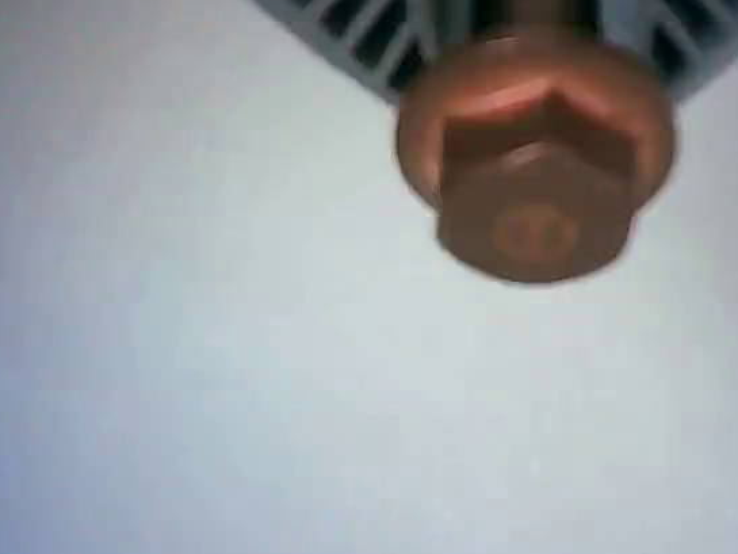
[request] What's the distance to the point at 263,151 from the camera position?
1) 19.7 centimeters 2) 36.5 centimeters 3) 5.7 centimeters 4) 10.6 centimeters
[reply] 1)
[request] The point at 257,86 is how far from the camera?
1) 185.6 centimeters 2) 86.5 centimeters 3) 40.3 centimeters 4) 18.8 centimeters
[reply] 4)
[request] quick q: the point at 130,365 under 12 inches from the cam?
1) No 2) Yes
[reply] 2)
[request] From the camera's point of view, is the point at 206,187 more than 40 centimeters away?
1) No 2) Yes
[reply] 1)
